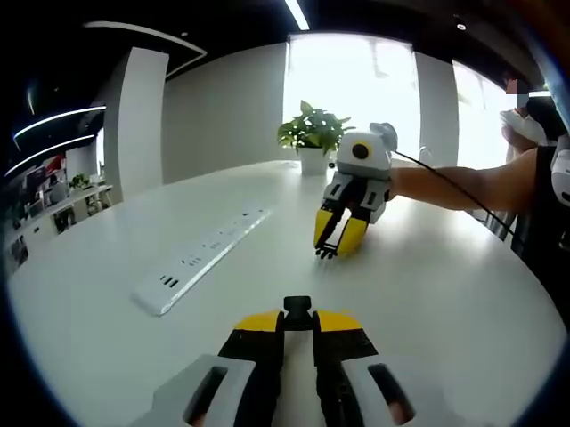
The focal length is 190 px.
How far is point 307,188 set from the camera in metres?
0.582

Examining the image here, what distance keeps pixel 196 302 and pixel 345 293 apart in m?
0.138

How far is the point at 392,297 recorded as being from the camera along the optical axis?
0.507 feet

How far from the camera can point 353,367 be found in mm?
50

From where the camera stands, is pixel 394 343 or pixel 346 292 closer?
pixel 394 343

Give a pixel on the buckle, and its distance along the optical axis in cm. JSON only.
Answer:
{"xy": [297, 310], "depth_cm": 12.0}

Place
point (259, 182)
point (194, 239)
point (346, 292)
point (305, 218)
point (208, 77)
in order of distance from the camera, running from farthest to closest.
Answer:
point (208, 77) → point (259, 182) → point (305, 218) → point (194, 239) → point (346, 292)

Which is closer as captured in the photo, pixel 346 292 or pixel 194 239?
pixel 346 292

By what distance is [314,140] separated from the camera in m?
0.747

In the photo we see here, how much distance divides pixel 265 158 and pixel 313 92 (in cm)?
109.0

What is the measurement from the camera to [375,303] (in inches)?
5.87

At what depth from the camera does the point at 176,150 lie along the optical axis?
2344 millimetres

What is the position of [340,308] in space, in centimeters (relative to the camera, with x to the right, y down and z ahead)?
(4.0, 7.2, 14.7)

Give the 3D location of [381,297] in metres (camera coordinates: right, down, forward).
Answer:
(0.083, 0.070, 0.156)

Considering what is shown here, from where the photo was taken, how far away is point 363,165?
235 millimetres

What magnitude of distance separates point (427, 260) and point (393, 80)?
257.7cm

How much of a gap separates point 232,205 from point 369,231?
0.286 meters

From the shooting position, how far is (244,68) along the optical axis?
1915 millimetres
